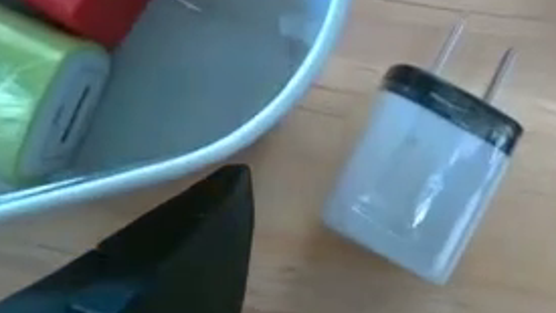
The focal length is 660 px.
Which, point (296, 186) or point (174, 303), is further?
point (296, 186)

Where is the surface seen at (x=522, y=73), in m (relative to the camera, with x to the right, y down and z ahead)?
(0.059, -0.020, 0.151)

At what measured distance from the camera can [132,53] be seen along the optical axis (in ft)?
0.495

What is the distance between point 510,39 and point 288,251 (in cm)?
7.3

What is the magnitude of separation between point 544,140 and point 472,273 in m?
0.036

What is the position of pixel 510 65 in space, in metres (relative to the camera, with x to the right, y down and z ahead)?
(0.056, -0.022, 0.151)

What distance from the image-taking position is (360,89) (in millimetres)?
152

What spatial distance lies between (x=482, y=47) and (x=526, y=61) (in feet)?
0.038

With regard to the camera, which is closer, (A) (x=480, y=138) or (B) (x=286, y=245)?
(A) (x=480, y=138)

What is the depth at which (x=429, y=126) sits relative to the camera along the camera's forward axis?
0.121 m

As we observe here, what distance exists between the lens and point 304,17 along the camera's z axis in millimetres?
147

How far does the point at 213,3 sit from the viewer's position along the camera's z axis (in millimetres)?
151

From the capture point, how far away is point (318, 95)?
15.2 cm

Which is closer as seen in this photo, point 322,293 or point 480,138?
point 480,138

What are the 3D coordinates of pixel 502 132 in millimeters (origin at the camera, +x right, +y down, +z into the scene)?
(43, -5, 122)

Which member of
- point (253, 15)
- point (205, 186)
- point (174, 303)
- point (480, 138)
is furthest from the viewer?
point (253, 15)

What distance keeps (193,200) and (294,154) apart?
0.062m

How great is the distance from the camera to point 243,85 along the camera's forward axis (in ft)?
0.493

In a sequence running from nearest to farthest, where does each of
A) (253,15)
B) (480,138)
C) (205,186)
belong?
(205,186) → (480,138) → (253,15)

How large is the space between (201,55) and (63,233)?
4.9 cm

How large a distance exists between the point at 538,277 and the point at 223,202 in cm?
9.2

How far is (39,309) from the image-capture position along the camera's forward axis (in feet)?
0.216

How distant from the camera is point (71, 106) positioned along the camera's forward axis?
13.4 cm
